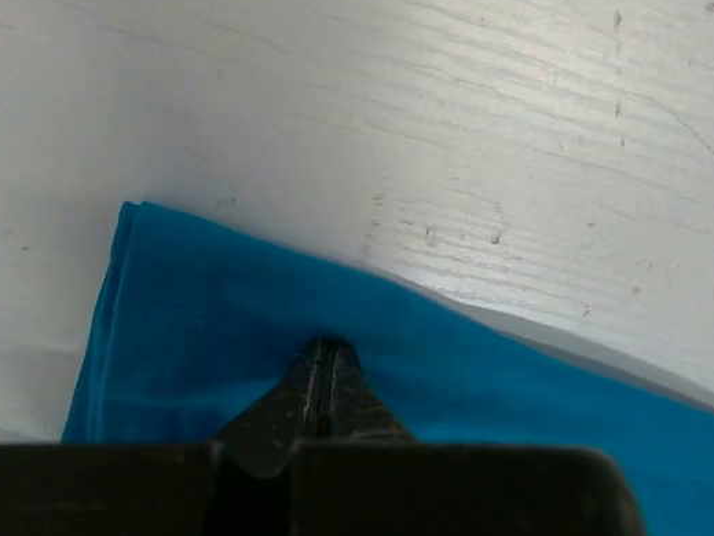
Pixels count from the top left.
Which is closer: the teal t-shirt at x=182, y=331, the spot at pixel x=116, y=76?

spot at pixel x=116, y=76

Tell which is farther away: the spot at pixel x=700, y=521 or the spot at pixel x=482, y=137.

spot at pixel x=700, y=521

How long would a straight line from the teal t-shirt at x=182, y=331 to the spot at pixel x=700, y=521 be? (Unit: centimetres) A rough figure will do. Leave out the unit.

17

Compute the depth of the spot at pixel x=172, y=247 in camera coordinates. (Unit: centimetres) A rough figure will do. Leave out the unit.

13

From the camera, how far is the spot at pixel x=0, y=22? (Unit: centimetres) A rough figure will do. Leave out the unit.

11

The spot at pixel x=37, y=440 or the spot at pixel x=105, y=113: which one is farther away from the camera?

spot at pixel x=37, y=440

